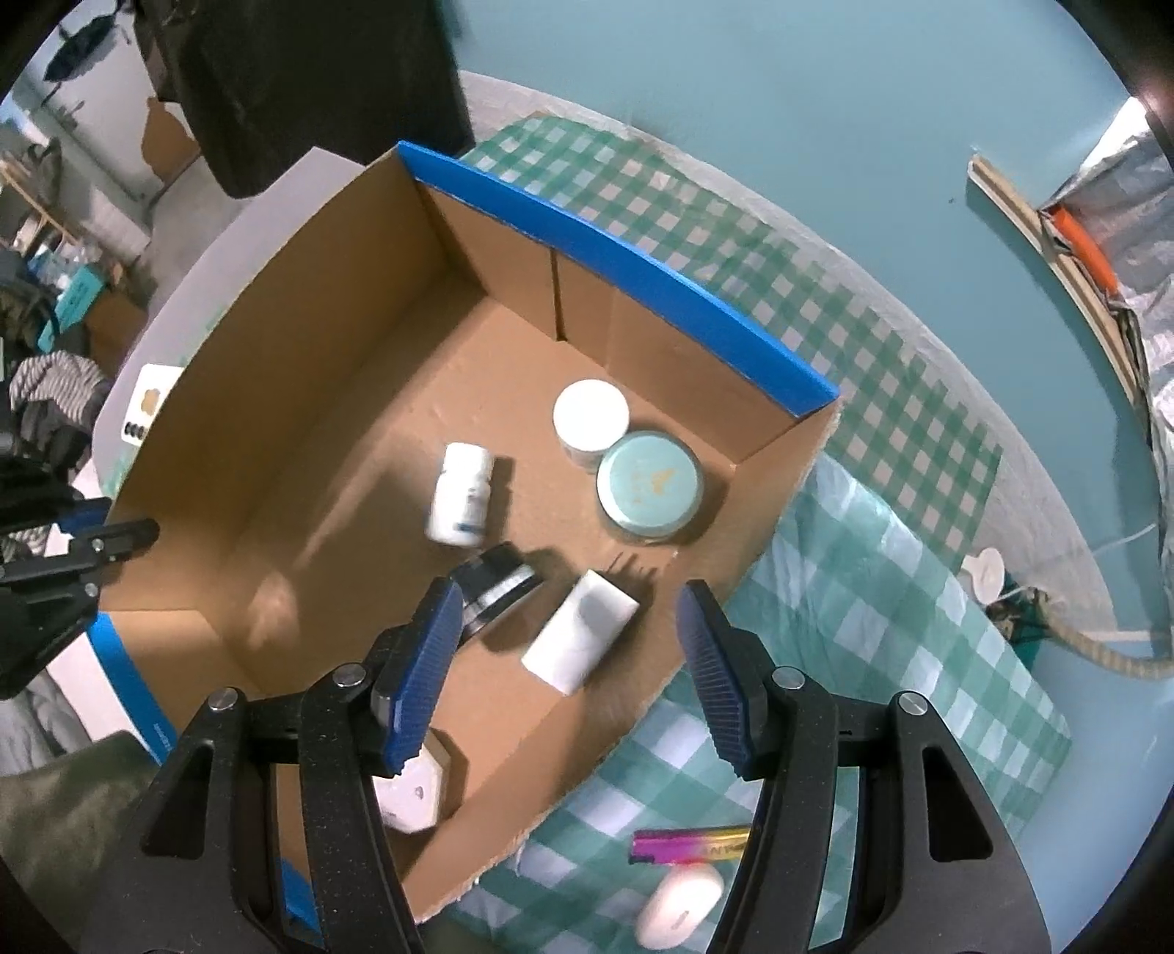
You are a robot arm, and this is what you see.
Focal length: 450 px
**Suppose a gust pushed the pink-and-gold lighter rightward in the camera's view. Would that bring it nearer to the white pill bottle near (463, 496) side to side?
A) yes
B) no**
B) no

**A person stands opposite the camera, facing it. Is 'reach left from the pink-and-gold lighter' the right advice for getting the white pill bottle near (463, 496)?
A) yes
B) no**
B) no

